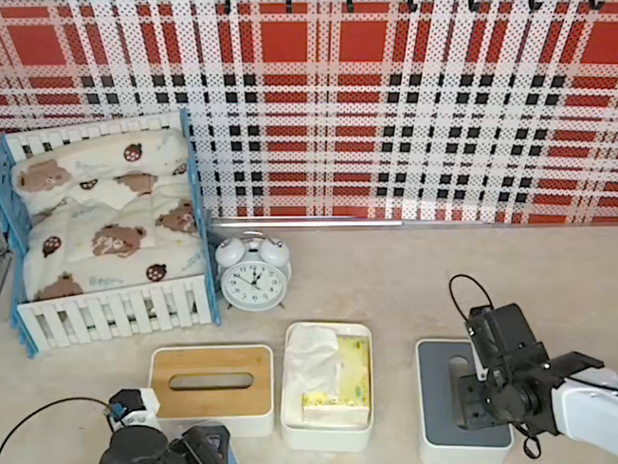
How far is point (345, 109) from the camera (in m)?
1.116
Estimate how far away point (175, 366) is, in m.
0.985
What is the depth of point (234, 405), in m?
0.947
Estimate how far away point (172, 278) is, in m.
1.050
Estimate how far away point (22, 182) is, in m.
1.085
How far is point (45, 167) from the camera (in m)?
1.083
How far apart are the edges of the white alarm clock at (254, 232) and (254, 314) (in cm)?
13.7
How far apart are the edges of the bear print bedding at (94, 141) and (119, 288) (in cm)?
24.0
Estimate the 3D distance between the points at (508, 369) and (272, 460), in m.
0.375
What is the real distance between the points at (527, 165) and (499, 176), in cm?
4.9
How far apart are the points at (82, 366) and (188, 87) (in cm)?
46.3
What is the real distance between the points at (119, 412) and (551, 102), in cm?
80.8
